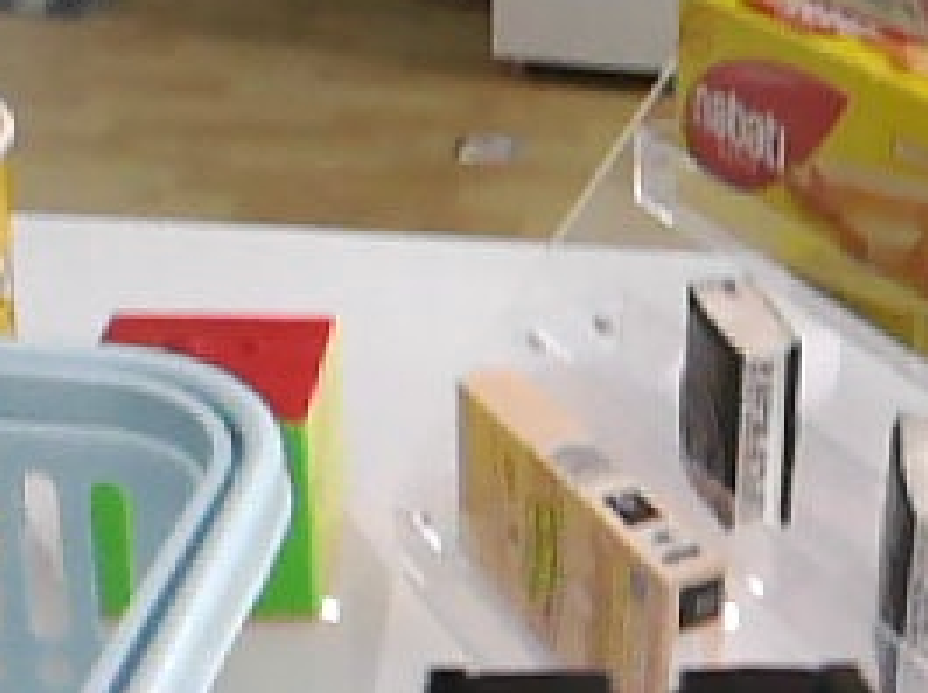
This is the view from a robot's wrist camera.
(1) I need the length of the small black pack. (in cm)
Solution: approximately 8.3 cm
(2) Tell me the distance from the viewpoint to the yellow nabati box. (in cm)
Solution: approximately 53.8 cm
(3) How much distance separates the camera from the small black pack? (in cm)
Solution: approximately 55.9 cm
